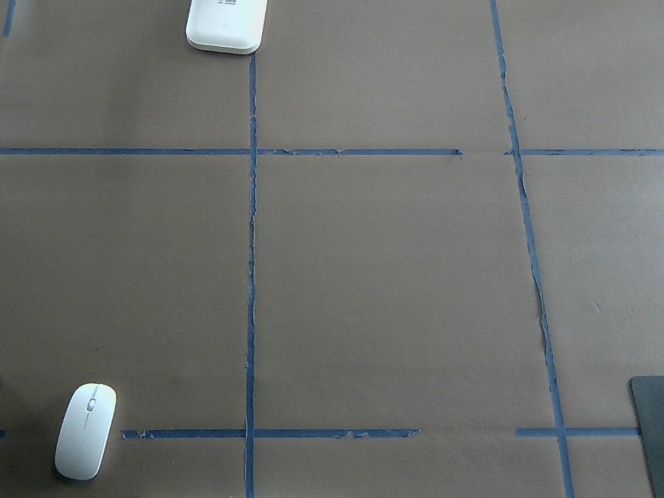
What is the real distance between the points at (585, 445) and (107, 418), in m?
0.60
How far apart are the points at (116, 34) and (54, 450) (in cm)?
63.6
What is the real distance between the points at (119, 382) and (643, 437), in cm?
67.5
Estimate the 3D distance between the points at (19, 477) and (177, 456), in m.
0.20
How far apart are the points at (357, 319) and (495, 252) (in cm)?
22.4
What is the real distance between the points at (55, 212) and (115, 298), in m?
0.16
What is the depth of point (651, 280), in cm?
83.2
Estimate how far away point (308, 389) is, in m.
0.78
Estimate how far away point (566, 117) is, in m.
0.93
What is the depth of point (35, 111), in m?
0.93
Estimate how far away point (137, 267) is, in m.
0.83
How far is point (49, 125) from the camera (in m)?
0.91
